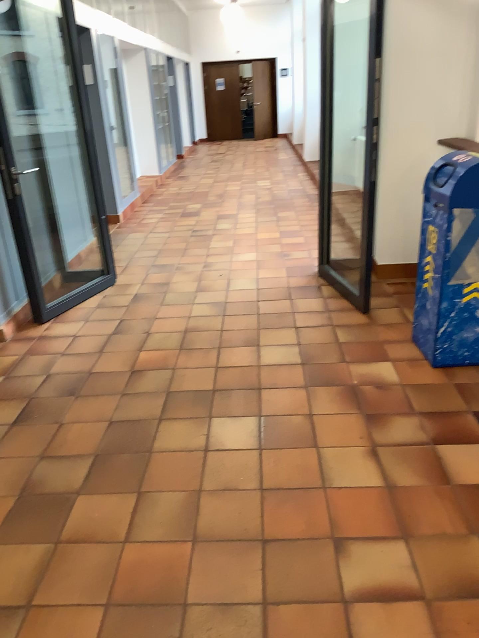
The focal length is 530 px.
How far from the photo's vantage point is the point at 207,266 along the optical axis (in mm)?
4648

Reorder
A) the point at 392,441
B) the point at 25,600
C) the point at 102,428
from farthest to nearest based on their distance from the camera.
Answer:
the point at 102,428 > the point at 392,441 > the point at 25,600

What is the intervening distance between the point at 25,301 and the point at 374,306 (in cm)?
240

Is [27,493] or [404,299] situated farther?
[404,299]

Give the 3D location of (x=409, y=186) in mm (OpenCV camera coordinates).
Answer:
(1281, -940, 3979)

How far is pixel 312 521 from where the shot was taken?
1.92m

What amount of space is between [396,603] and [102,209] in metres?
3.58

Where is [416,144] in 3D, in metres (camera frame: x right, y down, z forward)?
(1.29, -1.21, 3.84)

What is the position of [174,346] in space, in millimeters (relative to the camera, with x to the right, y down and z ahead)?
(-394, 213, 3273)

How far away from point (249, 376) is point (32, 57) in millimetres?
3109

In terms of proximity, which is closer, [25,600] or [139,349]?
[25,600]

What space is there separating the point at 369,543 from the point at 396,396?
97 centimetres

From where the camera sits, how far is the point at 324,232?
4.13 m

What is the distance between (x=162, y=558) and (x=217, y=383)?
1.13 meters

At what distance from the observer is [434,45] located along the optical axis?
3.59 metres

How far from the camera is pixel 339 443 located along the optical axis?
7.62 feet

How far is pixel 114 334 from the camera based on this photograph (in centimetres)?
350

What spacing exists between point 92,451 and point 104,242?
7.81 ft

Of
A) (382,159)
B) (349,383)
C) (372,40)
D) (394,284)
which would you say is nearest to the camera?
(349,383)

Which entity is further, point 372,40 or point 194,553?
point 372,40

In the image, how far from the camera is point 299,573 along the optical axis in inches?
67.6

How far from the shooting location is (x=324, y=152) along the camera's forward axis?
405 cm

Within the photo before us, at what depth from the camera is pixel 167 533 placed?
190cm
